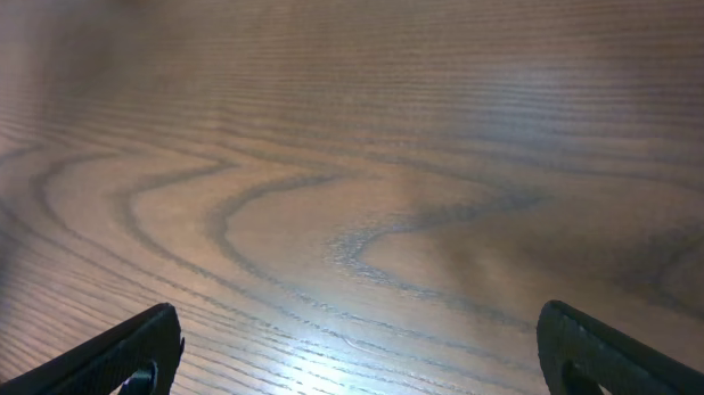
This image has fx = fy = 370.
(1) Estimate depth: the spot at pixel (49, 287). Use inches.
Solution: Approximately 11.4 in.
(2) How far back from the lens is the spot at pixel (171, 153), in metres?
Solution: The spot at pixel (171, 153) sits about 0.281 m away.
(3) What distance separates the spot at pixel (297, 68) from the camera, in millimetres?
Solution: 258 mm or so.
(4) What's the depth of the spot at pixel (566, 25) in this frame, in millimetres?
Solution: About 201 mm from the camera.
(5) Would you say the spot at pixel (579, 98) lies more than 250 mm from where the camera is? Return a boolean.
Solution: false
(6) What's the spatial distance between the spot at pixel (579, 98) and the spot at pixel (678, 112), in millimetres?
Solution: About 42 mm.
